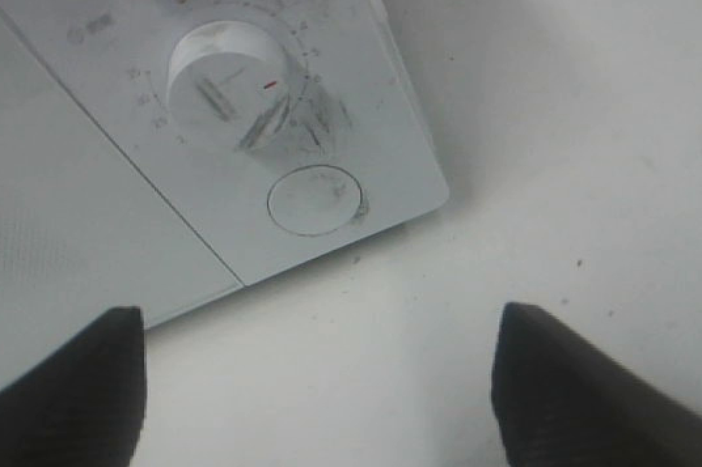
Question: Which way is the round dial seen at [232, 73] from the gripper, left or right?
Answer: Left, as far as I can tell.

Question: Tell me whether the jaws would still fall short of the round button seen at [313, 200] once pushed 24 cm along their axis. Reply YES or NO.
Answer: NO

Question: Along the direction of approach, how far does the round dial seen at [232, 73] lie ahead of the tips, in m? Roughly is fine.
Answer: Still 0.08 m.

